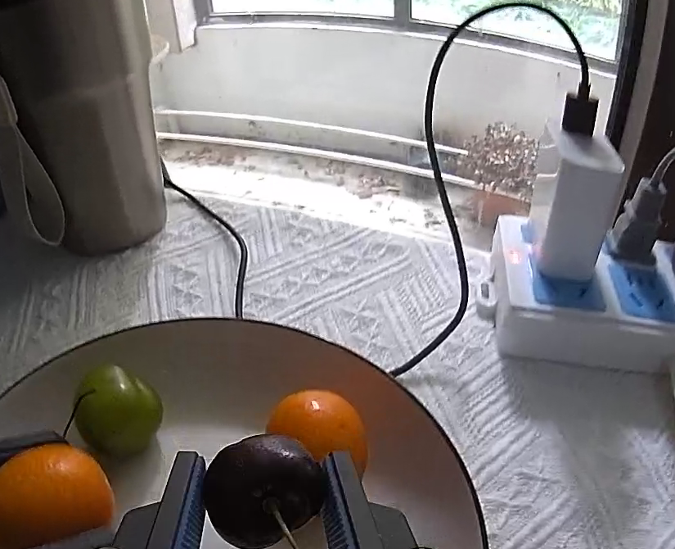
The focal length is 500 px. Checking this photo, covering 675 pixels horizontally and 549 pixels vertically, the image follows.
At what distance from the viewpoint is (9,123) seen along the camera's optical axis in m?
0.188

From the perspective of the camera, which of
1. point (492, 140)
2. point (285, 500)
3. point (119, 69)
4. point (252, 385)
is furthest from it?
point (492, 140)

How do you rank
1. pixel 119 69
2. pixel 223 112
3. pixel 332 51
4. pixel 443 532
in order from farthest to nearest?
pixel 223 112 > pixel 332 51 > pixel 119 69 > pixel 443 532

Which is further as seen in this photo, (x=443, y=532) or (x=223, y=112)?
(x=223, y=112)

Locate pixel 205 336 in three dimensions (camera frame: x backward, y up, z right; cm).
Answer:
(-18.2, -2.3, -4.9)

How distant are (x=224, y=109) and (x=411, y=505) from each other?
1.969 meters

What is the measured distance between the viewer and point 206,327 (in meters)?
0.183

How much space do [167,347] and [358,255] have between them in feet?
0.383

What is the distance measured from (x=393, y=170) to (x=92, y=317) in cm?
152.6

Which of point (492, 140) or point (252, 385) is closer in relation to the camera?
point (252, 385)

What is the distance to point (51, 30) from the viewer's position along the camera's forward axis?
174 millimetres

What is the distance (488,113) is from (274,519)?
1639 millimetres

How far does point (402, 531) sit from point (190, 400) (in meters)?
0.112

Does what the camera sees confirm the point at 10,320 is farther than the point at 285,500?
Yes

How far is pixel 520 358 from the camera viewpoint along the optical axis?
20.8 centimetres

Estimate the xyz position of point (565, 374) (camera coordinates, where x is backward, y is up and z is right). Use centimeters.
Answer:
(-20.0, -4.0, 10.1)

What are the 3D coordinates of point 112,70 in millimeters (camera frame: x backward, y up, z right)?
(-204, 98, -100)

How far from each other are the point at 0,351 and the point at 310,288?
0.158m

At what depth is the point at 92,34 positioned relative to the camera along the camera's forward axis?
0.613 feet

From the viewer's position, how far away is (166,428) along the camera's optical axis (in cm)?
17.1

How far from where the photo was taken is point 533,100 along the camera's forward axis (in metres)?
1.473

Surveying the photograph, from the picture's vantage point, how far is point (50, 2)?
16.5cm

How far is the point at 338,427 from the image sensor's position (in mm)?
143
